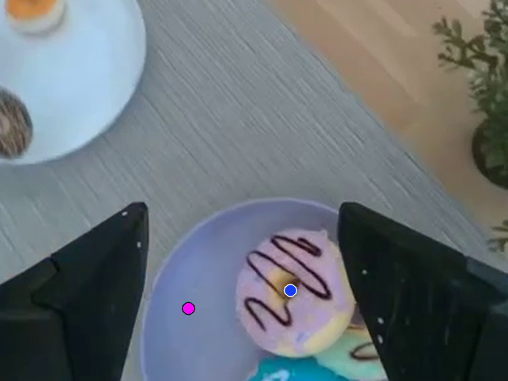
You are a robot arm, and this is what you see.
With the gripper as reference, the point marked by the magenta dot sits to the left.
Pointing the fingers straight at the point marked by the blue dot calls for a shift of four centimetres right and twelve centimetres down.
